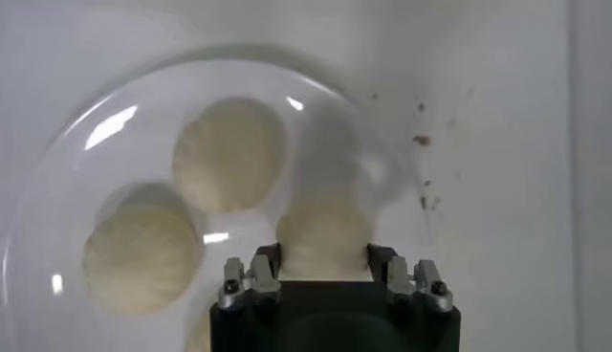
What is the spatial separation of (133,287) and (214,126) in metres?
0.14

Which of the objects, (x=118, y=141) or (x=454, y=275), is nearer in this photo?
(x=118, y=141)

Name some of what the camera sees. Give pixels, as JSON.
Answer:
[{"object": "baozi", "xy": [323, 234]}]

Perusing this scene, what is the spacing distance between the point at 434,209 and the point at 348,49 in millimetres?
178

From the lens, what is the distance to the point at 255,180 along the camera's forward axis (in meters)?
0.27

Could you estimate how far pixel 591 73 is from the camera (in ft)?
1.02

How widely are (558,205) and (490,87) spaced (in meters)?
0.14

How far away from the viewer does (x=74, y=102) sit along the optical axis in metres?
0.27

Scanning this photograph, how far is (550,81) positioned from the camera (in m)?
0.32

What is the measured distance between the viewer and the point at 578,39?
313 millimetres

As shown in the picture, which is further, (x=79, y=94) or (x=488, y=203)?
(x=488, y=203)

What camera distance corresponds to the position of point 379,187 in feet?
0.99

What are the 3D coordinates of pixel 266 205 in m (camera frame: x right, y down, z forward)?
(-0.040, 0.025, 0.287)

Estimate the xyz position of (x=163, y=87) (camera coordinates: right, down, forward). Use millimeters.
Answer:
(-126, -77, 268)

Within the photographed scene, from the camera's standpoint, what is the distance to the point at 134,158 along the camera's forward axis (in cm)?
26.9

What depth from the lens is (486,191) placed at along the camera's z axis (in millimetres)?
317

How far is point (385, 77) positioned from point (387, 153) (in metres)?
0.07
